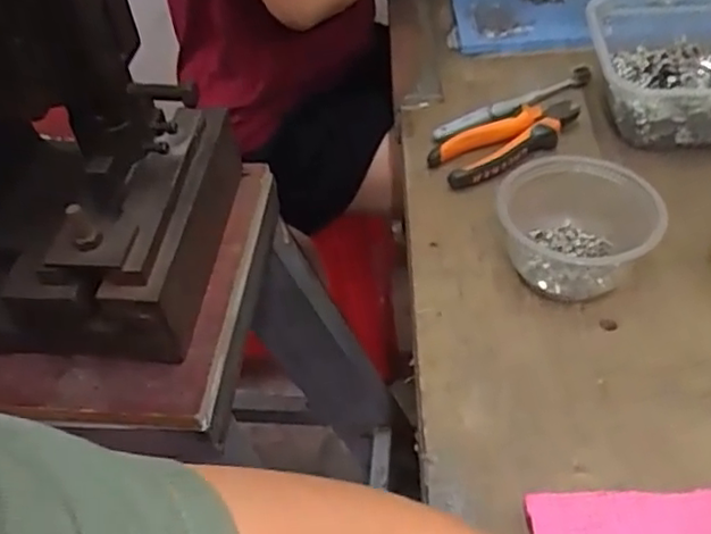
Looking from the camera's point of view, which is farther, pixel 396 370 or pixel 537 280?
pixel 396 370

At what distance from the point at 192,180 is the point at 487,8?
0.42 m

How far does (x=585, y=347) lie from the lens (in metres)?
0.52

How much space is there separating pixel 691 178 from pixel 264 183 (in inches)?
15.19

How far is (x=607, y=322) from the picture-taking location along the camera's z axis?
52.8cm

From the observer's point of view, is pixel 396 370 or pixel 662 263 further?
pixel 396 370

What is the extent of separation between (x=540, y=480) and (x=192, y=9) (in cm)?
78.8

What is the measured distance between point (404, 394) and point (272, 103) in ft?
1.89

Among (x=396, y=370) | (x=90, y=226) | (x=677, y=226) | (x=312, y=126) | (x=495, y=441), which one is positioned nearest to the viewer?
(x=495, y=441)

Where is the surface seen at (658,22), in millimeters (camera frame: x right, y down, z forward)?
(289, -234, 699)

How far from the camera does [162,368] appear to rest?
0.58 metres

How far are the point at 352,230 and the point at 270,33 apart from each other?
0.68 m

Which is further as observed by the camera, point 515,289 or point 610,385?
point 515,289

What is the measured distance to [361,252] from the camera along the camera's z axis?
161.1 cm

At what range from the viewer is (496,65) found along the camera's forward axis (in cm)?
76.7

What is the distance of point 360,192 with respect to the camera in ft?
3.17

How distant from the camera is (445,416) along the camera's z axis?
19.13 inches

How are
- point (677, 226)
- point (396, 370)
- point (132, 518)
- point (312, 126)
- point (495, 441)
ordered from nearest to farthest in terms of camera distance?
point (132, 518) < point (495, 441) < point (677, 226) < point (312, 126) < point (396, 370)

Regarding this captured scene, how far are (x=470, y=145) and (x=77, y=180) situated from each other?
336mm

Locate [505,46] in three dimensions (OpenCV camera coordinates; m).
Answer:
(0.158, -0.232, 0.766)

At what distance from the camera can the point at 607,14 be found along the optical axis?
69.4cm

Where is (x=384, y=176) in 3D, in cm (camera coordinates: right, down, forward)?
(3.7, -11.4, 92.6)

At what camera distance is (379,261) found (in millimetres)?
1622
